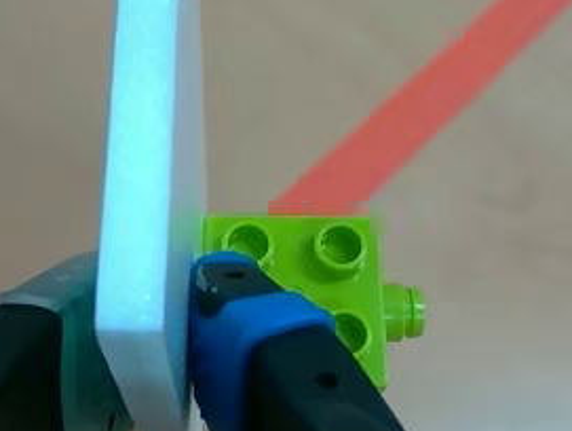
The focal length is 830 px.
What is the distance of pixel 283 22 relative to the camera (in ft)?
0.992

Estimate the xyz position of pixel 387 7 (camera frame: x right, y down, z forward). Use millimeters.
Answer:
(37, -77, 314)

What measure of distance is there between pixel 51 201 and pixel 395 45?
135mm

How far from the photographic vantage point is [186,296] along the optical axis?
0.108 meters

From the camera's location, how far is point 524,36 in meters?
0.313

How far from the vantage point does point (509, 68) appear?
30.3 cm

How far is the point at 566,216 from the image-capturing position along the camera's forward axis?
0.270 metres

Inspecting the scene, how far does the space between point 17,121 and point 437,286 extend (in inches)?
5.60

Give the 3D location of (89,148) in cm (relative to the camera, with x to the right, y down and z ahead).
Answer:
(-6.3, -2.1, 26.2)

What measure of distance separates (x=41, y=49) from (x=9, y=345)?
206mm

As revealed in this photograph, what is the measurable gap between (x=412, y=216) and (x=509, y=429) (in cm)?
7.2

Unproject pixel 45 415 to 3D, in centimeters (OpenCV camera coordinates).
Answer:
(-3.0, 2.5, 9.9)

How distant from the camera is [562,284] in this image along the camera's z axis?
25.6 cm

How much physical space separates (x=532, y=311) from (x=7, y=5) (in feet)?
0.672

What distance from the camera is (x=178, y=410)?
10.3cm

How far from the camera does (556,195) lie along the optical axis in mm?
274

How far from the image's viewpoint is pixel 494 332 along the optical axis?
0.244 meters

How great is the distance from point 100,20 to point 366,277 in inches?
7.11
